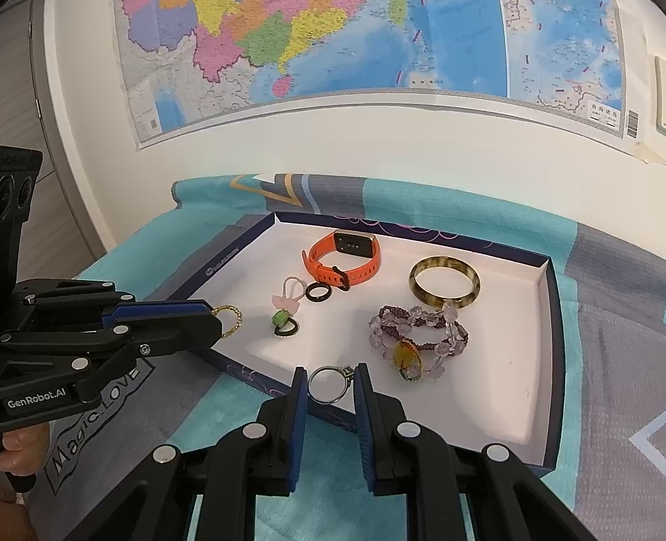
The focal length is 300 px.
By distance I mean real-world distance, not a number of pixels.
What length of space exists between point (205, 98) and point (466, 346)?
0.52 meters

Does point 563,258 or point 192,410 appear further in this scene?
point 563,258

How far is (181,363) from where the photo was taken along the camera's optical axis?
0.680 feet

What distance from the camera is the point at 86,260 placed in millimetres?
1043

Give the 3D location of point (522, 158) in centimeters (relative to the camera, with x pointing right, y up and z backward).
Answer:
(19.6, 12.2, -24.4)

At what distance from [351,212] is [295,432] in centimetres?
32.2

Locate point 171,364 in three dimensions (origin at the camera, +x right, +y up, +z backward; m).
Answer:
(-0.134, -0.075, -0.208)

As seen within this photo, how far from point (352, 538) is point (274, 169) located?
1.460 ft

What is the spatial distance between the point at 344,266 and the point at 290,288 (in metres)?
0.06

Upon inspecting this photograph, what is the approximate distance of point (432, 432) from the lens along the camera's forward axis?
0.07m

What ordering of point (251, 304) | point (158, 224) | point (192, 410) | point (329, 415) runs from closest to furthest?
point (329, 415)
point (192, 410)
point (251, 304)
point (158, 224)

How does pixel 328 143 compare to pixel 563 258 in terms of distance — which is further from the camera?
pixel 328 143

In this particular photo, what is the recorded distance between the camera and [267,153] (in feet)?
1.36

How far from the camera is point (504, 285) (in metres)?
0.23

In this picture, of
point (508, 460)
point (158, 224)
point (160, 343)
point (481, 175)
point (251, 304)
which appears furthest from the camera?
point (158, 224)

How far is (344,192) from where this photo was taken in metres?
0.36

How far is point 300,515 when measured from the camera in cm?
11.3

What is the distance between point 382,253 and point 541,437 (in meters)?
0.21

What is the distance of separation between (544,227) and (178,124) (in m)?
0.62

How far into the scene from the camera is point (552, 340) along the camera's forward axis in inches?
6.19

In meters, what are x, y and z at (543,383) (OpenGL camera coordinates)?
(0.138, -0.069, -0.144)

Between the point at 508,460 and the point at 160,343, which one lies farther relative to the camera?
the point at 160,343

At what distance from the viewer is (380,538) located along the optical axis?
0.320ft
